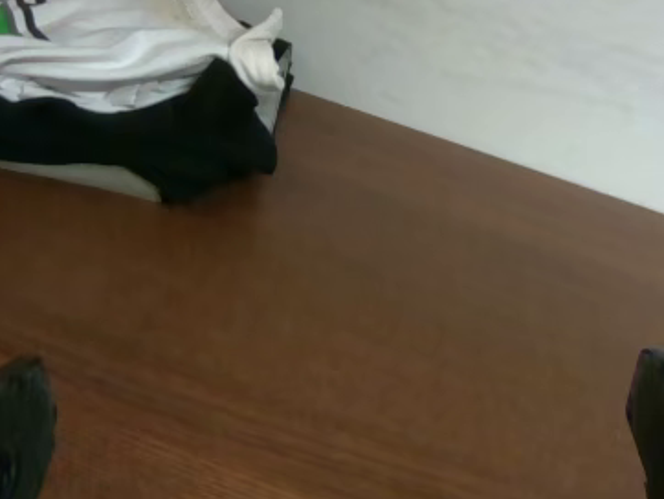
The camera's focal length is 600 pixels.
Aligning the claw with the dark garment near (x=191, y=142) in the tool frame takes 10.2 cm left and 8.2 cm down.
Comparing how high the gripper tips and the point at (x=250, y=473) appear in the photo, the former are higher.
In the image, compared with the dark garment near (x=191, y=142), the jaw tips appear lower.
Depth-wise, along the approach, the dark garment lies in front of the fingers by 29.1 cm.
